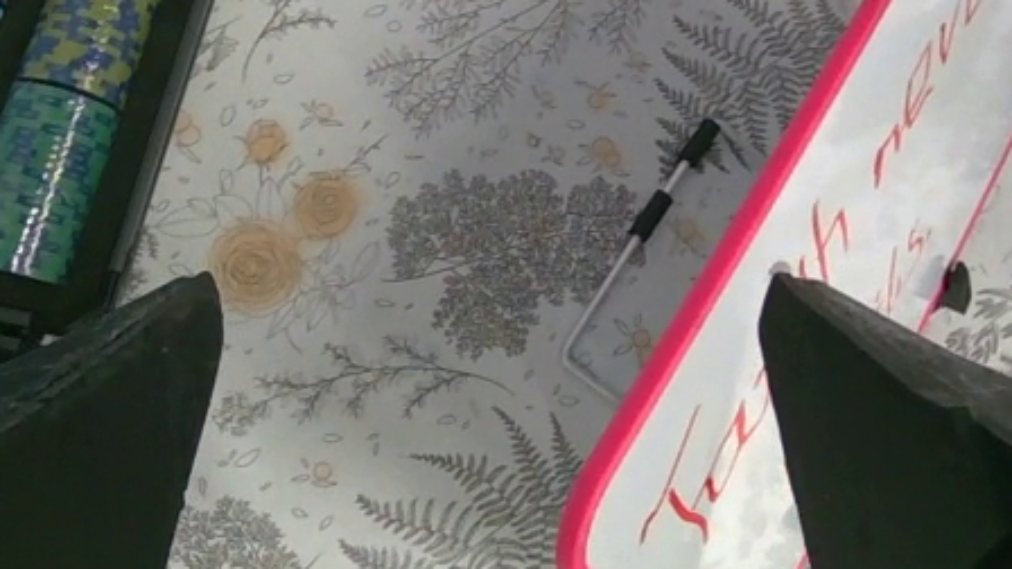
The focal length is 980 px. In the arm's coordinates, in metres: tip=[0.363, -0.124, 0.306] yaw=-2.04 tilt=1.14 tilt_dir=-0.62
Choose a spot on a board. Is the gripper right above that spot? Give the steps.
Board: pixel (678, 540)
Spot straight below the gripper: (286, 374)
Gap right in the image: about 0.100 m
Gap up in the image: about -0.053 m
Image right, in the arm's axes = (cos(yaw), sin(yaw)) = (cos(-2.04), sin(-2.04)) = (-0.452, -0.892)
Image up, in the arm's axes = (-sin(yaw), cos(yaw)) = (0.892, -0.452)
Move = gap right * image right + gap up * image up = 0.100 * (-0.452, -0.892) + (-0.053) * (0.892, -0.452) = (-0.092, -0.065) m
Target = tip + move = (0.363, -0.124) + (-0.092, -0.065) = (0.271, -0.189) m
Distance to move = sqrt((-0.092)^2 + (-0.065)^2) = 0.113 m
Lined up (within 0.02 m)? 0.113 >= 0.02, so no
